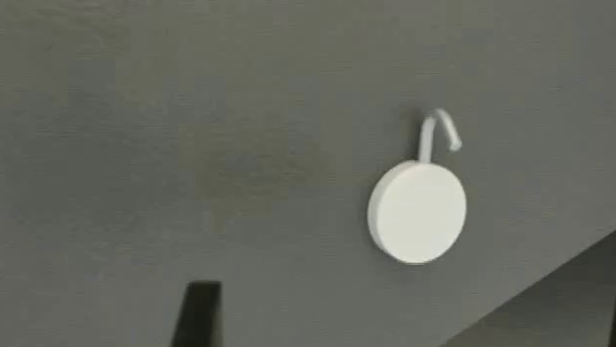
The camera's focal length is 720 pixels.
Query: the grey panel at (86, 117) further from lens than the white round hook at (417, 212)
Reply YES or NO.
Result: NO
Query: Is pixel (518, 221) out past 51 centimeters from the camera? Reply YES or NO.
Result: NO
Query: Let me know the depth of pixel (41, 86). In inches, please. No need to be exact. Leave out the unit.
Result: 7
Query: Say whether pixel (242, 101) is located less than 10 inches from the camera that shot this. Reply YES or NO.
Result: YES
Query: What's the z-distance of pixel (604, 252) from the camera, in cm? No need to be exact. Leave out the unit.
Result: 29
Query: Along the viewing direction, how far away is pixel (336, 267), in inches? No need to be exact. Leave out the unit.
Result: 9
